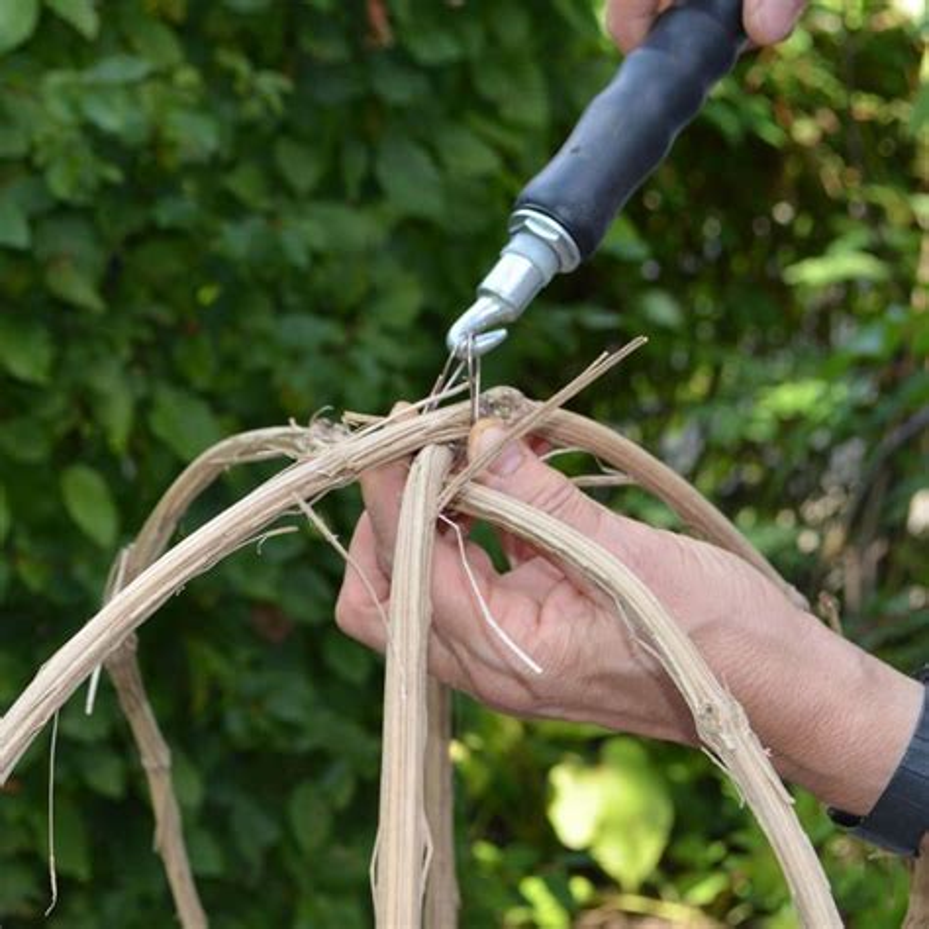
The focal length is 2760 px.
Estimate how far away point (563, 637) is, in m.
0.63
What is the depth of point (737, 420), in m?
1.32
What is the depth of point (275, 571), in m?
0.99
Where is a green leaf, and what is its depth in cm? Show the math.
Position in the image: (614, 810)
Edge pixels: (577, 761), (645, 877)
Size in pixels = sqrt((645 - 577)**2 + (877 - 761)**2) = 134 px
Real size ~ 6.5 cm
Depth = focal length * real size / size in pixels = 2760 * 6.5 / 134 = 133.9 cm
